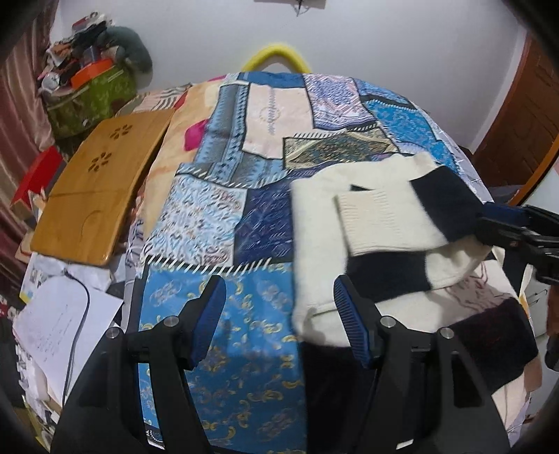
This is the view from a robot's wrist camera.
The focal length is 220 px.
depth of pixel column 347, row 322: 91 mm
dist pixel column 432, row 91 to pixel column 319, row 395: 2018 mm
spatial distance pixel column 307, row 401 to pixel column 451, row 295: 177 mm
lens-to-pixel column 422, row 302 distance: 166 mm
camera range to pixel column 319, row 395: 132 mm
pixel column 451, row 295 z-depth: 165 mm
